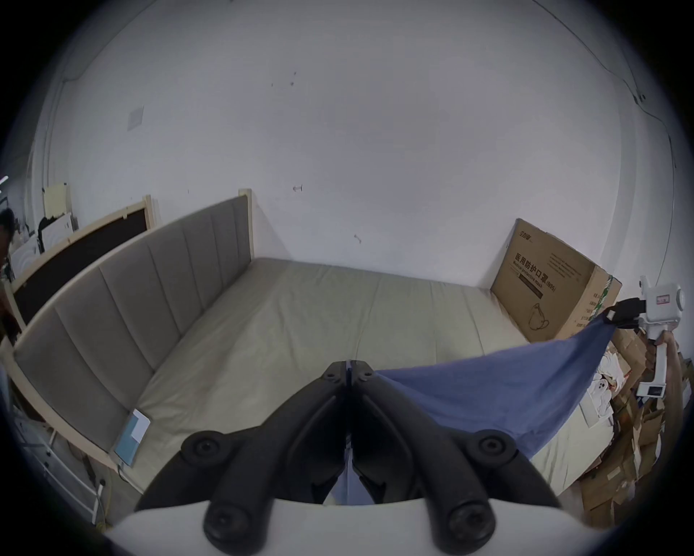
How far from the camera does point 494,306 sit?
96.2 cm

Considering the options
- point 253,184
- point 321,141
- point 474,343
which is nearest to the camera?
point 474,343

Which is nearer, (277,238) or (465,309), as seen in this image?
(465,309)

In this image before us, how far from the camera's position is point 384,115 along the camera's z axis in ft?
2.410

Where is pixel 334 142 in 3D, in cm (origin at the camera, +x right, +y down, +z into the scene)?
(-6.1, -63.1, 81.5)

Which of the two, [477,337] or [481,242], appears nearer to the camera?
[477,337]

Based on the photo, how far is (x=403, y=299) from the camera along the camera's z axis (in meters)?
0.910

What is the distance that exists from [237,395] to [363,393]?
0.517m

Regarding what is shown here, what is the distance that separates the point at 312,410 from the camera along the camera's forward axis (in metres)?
0.067

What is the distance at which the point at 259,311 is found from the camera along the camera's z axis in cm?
71.6

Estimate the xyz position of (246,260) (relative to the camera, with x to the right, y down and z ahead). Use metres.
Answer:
(-0.524, -0.098, 0.989)

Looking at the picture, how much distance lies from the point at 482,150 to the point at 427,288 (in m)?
0.792

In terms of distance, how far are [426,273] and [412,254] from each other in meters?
0.149

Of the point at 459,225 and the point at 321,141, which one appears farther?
the point at 459,225

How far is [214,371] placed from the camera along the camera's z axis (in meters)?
0.465

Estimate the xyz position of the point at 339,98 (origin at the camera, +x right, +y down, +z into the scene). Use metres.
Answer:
(-0.035, -0.823, 0.703)

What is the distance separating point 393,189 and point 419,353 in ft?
2.411

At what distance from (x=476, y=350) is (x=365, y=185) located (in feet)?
2.844

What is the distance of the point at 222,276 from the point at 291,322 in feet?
1.265

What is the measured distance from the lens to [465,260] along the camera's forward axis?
1062 millimetres

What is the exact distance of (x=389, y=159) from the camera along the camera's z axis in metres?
0.842

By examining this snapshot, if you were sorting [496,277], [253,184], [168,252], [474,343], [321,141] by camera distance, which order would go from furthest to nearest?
[496,277] > [253,184] > [321,141] > [474,343] > [168,252]

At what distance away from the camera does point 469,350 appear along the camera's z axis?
660 millimetres
